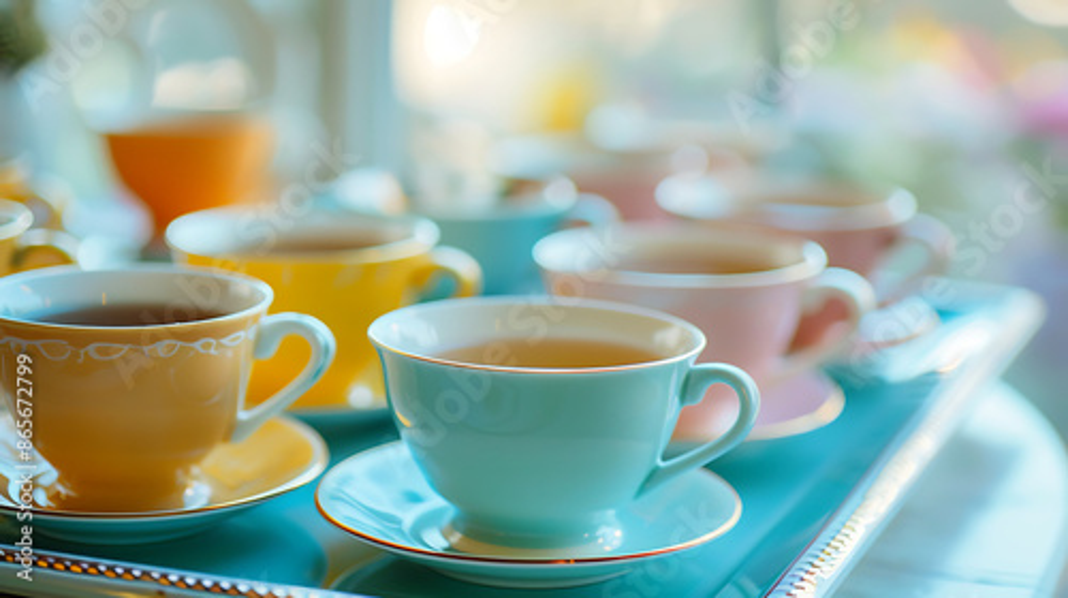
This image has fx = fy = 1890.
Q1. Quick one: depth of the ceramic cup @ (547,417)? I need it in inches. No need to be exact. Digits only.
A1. 22

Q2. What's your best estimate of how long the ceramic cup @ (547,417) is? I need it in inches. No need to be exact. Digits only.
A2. 4

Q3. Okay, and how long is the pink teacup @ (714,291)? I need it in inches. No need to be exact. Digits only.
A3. 5

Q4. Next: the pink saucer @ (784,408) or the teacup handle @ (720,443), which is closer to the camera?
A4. teacup handle

